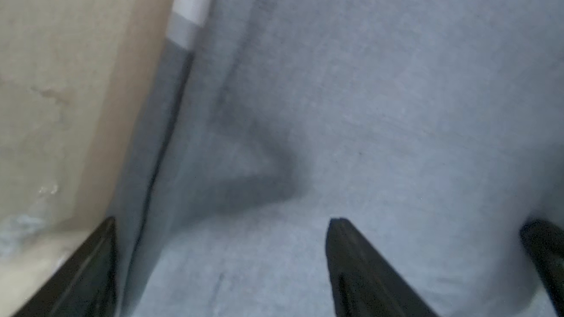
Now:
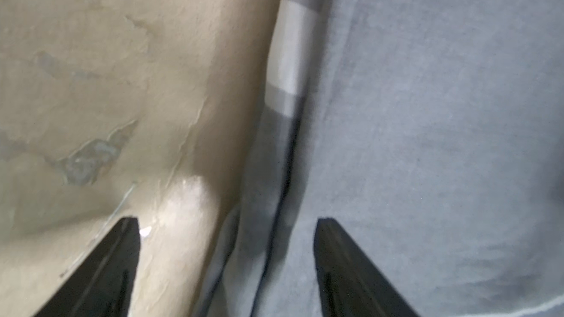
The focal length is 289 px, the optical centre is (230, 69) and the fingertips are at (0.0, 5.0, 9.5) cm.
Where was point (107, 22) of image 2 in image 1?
[11, 96]
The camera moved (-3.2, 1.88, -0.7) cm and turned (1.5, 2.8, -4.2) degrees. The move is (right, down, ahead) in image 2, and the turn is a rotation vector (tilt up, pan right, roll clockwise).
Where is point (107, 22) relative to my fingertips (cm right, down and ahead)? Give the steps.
Match in image 1: (11, 96)
Lens distortion: small
Corrected for the turn = (11, 96) rotated by (-1.5, -2.8, 4.2) degrees = (-14, 88)
Parallax in x = -14 - 107 = -121 px
Pixels from centre = -14 - 230 = -244 px
Depth = (focal length * move right - pixels from centre * move ahead) / parallax = (289 * (-3.2) - (-244) * (-0.7)) / (-121) = (-924.8 - 170.8) / (-121) = -1095.6 / (-121) = 9.1 cm
Right of the camera = (x - centre x) * depth / focal length = (107 - 230) * 9.1 / 289 = -3.9 cm
Down from the camera = (y - centre y) * depth / focal length = (22 - 69) * 9.1 / 289 = -1.5 cm
From the fingertips = (right, down, depth) - fingertips = (-3.9, -1.5, 9.1) - (0.0, 5.0, 9.5) = (-3.9, -6.5, -0.4) cm
Between the fingers? no
